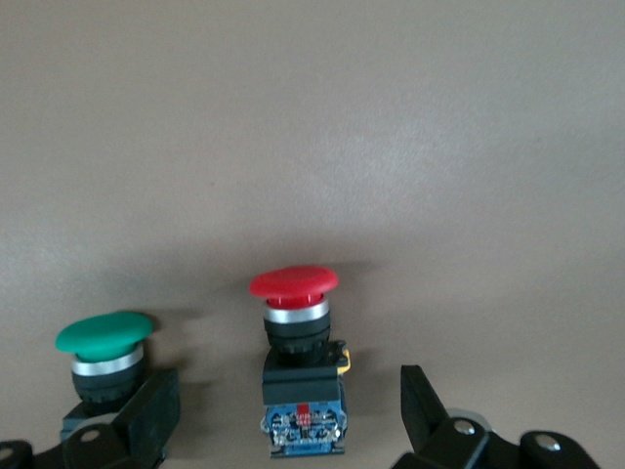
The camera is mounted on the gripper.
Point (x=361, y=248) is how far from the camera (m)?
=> 0.19 metres.
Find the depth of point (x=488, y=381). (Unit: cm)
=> 19 centimetres.
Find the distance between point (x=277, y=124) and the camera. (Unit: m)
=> 0.18 metres.
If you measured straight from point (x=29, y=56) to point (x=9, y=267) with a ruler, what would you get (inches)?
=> 4 inches.
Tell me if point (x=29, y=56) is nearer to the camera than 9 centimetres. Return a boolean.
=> False
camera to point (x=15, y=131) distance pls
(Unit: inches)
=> 7 inches.
